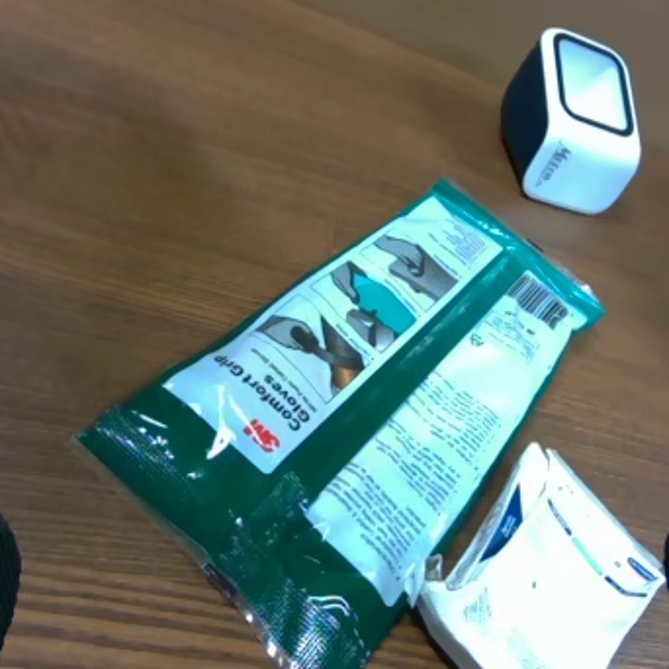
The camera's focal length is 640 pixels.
Query: Under 83 mm from my fingertips to the packet at (308, 445)? (yes/no)
Result: no
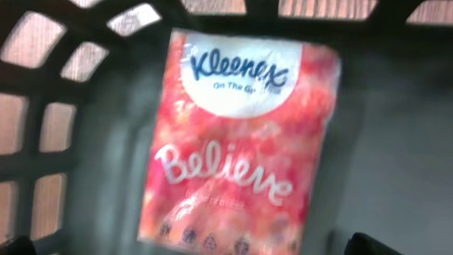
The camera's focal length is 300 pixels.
Query: Under 100 mm from my fingertips to the packet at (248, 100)? (yes/no)
Result: yes
